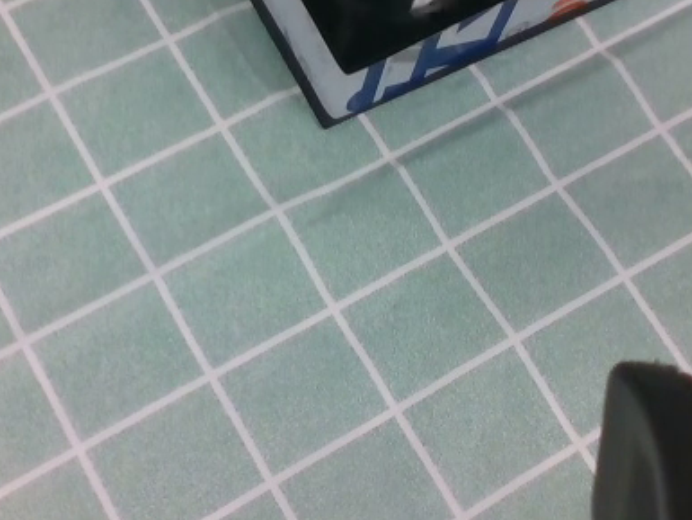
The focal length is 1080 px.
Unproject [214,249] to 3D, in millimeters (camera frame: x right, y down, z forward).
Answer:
(-43, -4, 356)

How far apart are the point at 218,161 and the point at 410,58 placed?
7.3 cm

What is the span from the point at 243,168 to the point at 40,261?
7.4 cm

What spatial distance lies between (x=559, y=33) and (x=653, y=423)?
0.32 meters

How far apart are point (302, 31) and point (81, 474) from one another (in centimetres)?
15.7

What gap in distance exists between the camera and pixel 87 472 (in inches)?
12.98

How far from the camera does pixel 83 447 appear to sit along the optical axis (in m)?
0.33

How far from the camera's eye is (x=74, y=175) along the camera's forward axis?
1.179ft

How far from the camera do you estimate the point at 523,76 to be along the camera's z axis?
388mm

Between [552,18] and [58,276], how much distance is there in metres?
0.20

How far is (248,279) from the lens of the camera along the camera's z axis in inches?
13.93

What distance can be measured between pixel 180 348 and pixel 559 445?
0.12 meters

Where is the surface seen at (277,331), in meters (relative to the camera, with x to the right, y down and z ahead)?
(-0.022, 0.023, 0.349)

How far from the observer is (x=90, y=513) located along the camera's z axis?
12.84 inches

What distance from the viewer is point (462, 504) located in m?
0.34

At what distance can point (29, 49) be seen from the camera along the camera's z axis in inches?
14.65

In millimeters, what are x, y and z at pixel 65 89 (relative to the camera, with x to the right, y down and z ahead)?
(-97, -59, 369)

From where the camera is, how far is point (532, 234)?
0.37 meters
